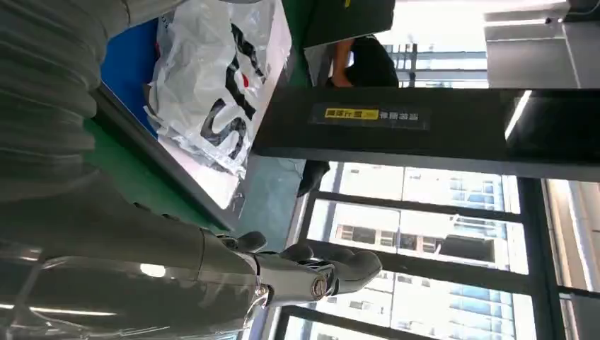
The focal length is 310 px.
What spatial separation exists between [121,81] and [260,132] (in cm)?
27.5

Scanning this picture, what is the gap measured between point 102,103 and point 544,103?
51.8cm

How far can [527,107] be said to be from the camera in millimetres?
415

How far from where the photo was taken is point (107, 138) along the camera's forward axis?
261 mm

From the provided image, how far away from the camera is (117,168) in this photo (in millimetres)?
274

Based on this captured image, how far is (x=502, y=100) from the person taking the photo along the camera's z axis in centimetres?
42.9

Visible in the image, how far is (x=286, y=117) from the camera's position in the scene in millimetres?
507

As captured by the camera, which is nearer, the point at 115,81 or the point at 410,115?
the point at 115,81

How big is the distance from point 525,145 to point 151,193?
45.4cm

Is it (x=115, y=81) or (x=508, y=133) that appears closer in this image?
(x=115, y=81)

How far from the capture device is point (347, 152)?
1.511ft

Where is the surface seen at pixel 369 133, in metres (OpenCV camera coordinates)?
(0.104, -0.058, 0.459)

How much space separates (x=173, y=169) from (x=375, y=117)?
301mm

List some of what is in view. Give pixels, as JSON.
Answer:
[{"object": "parcel", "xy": [211, 85]}]

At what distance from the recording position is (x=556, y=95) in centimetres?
41.6

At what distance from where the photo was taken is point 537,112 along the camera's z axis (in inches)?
16.08

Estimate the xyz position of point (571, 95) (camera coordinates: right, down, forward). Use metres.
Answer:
(0.367, -0.104, 0.411)

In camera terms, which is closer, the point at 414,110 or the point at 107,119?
the point at 107,119
